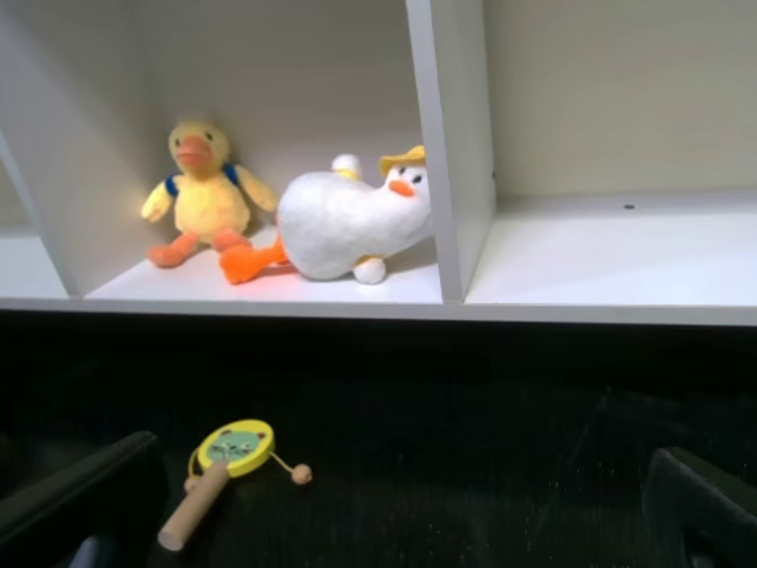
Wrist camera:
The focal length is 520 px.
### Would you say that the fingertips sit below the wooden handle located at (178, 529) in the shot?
No

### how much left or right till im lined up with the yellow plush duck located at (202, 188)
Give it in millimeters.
Left: 193 millimeters

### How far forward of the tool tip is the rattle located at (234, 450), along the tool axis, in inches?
7 inches

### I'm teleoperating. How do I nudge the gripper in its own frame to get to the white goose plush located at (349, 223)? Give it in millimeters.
Left: 47 millimeters / down: 52 millimeters / forward: 253 millimeters

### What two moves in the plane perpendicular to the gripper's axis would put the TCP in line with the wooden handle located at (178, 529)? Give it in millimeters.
Left: 133 millimeters / down: 181 millimeters

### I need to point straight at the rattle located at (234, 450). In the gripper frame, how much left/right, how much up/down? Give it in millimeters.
Left: 123 millimeters / down: 185 millimeters

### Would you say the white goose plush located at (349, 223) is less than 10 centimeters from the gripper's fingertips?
No

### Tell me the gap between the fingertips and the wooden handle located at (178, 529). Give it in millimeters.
252 millimeters

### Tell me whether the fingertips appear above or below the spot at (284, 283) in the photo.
Below

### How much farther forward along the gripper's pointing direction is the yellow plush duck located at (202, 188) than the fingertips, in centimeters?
37 centimeters

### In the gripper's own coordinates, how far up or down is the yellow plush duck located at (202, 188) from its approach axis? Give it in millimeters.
Down: 64 millimeters

